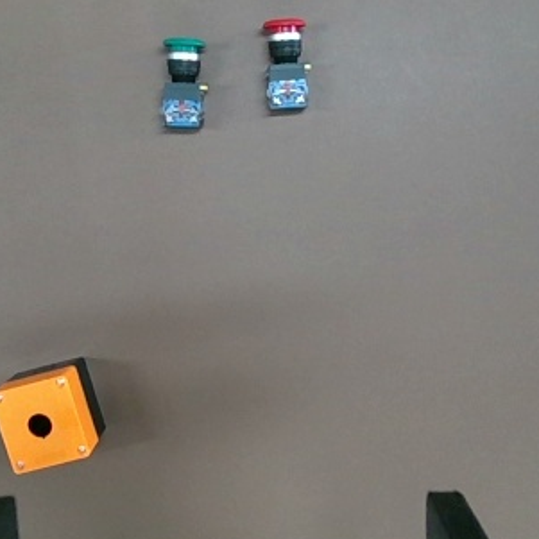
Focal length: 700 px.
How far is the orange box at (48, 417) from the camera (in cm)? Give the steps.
Real size ≈ 8.9 cm
Edge pixels: (33, 369), (63, 462)
Size in pixels = √((63 − 33)² + (462 − 369)²) = 98 px
Distance = focal length × real size ÷ size in pixels = 700 × 8.9 ÷ 98 = 63.6 cm
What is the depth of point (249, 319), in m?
0.67
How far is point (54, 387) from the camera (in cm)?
61.2
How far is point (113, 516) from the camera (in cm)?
69.4
